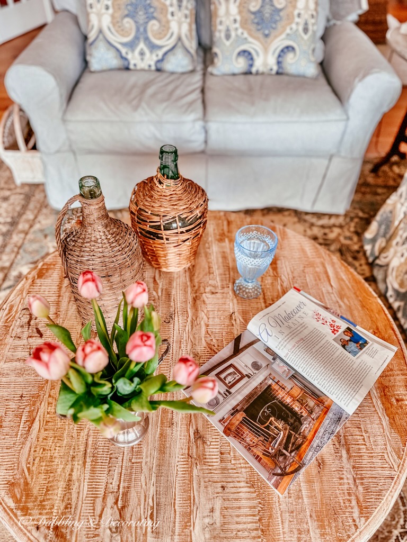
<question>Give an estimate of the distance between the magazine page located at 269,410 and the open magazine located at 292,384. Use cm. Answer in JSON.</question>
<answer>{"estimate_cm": 8.2}</answer>
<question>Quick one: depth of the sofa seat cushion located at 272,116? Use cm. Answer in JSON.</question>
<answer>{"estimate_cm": 194.5}</answer>
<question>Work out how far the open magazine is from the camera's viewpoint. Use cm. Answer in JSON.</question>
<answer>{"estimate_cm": 115.4}</answer>
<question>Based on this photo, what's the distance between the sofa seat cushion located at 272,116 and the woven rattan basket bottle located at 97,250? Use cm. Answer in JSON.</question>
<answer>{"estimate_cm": 107.2}</answer>
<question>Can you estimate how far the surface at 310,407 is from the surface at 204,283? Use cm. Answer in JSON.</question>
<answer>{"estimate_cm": 39.4}</answer>
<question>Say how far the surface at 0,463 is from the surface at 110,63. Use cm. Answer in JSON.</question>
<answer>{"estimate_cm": 161.1}</answer>
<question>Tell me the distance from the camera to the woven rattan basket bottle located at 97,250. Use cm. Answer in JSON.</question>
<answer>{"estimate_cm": 111.0}</answer>
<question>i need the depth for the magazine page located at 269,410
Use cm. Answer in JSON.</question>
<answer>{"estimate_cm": 111.0}</answer>
